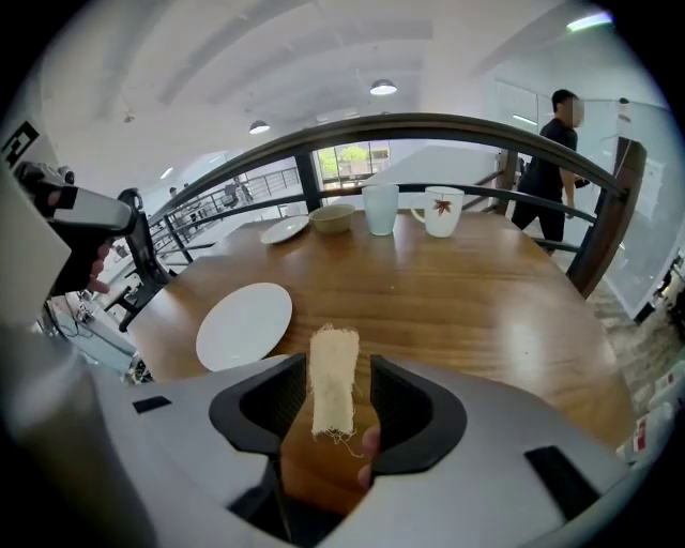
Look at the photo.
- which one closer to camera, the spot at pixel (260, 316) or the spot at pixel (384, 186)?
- The spot at pixel (260, 316), by the look of it.
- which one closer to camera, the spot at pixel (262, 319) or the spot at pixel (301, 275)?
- The spot at pixel (262, 319), by the look of it.
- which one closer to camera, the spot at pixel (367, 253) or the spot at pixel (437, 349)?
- The spot at pixel (437, 349), by the look of it.
